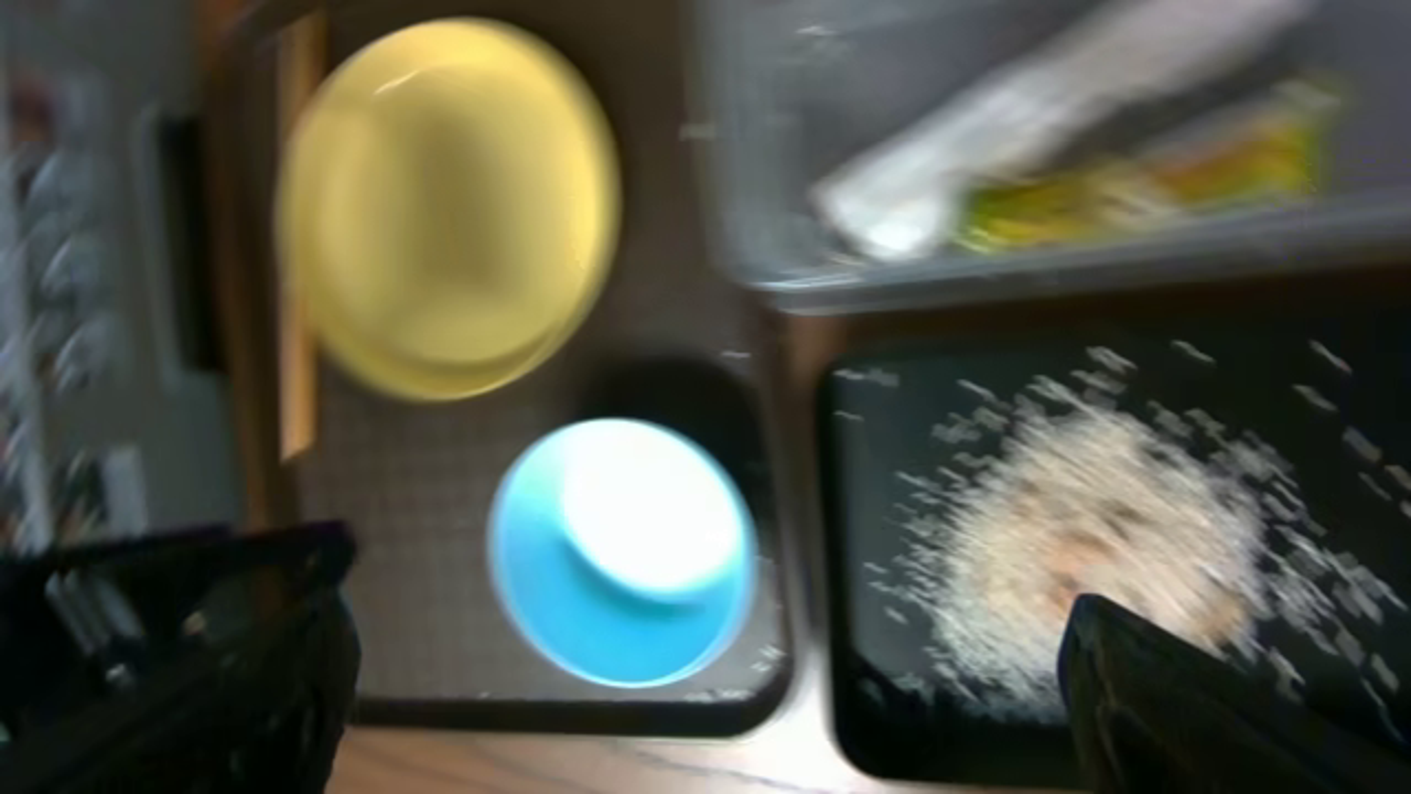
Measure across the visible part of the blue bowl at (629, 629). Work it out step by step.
Physical span ≈ 12.2 cm
Edge pixels: (490, 553), (755, 553)
Apparent span = 755 − 490 = 265 px
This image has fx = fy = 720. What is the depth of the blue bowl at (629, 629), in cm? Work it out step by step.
Distance from the camera = focal length × physical span ÷ apparent span = 720 × 12.2 ÷ 265 = 33.1 cm
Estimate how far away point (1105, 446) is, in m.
0.303
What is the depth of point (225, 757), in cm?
7.3
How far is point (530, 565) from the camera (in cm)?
34.2
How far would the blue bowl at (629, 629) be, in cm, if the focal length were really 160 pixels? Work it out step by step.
Distance from the camera = focal length × physical span ÷ apparent span = 160 × 12.2 ÷ 265 = 7.4 cm
